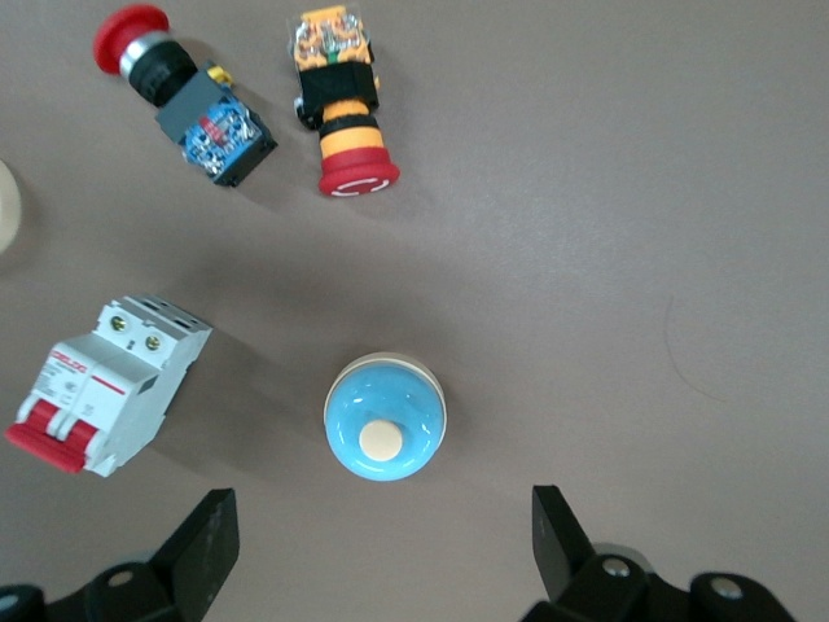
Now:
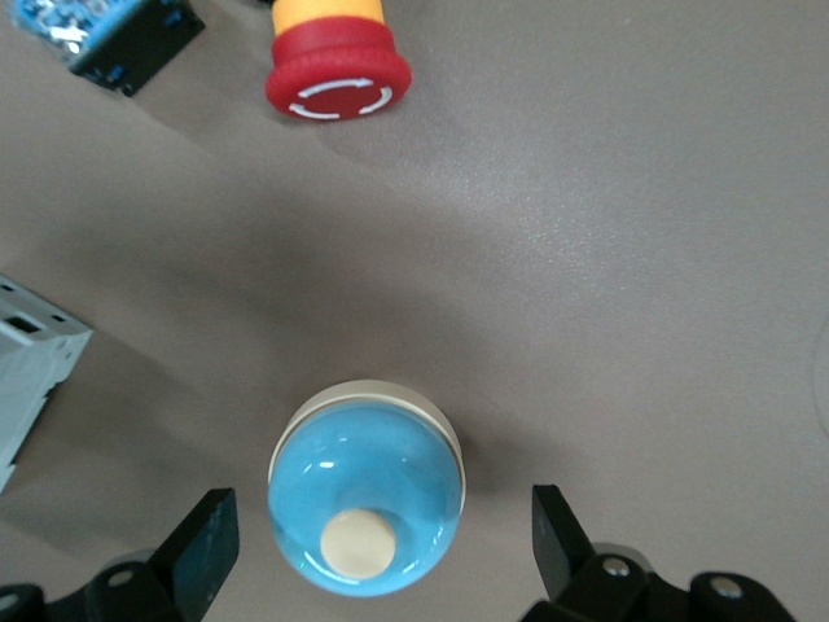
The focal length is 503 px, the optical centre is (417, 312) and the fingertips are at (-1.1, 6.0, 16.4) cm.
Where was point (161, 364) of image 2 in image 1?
[254, 348]
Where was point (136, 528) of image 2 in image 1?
[240, 454]
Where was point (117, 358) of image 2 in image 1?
[227, 345]
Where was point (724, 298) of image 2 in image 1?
[606, 290]
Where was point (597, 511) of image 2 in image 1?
[535, 435]
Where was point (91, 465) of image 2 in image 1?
[212, 414]
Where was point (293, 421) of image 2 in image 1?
[338, 378]
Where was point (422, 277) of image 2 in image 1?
[413, 286]
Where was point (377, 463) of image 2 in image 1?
[391, 396]
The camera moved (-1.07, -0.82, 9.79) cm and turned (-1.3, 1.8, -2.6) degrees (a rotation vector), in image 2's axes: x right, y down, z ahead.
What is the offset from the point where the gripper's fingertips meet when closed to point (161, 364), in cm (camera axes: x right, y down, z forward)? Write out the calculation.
In image 1: (254, 348)
Lens distortion: small
Without the rotation = (254, 348) rotated by (1.3, -1.8, 2.6) degrees = (235, 329)
Shift in x = 235 - 161 = 74 px
Pixels from centre = 235 - 417 = -182 px
Depth = (focal length * move right - pixels from centre * move ahead) / shift = (503 * (-1.07) - (-182) * 9.79) / 74 = (-538.21 - (-1781.78)) / 74 = 1243.57 / 74 = 16.8 cm
Right of the camera = (x - centre x) * depth / focal length = (161 - 417) * 16.8 / 503 = -8.6 cm
Down from the camera = (y - centre y) * depth / focal length = (364 - 312) * 16.8 / 503 = 1.7 cm
From the fingertips = (right, down, depth) - fingertips = (-8.6, 1.7, 16.8) - (-1.1, 6.0, 16.4) = (-7.5, -4.3, 0.4) cm
Between the fingers? no
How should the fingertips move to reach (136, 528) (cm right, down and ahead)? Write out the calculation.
In image 1: (240, 454)
Lens distortion: small
Without the rotation = (240, 454) rotated by (1.3, -1.8, 2.6) degrees = (217, 435)
Shift in y = 435 - 528 = -93 px
Pixels from centre = 435 - 312 = 123 px
Depth = (focal length * move down - pixels from centre * move ahead) / shift = (503 * (-0.82) - 123 * 9.79) / (-93) = (-412.46 - 1204.17) / (-93) = -1616.63 / (-93) = 17.4 cm
Right of the camera ≈ -9.9 cm
Down from the camera ≈ 7.5 cm
From the fingertips = (right, down, depth) - fingertips = (-9.9, 7.5, 17.4) - (-1.1, 6.0, 16.4) = (-8.8, 1.5, 1.0) cm
Between the fingers? no
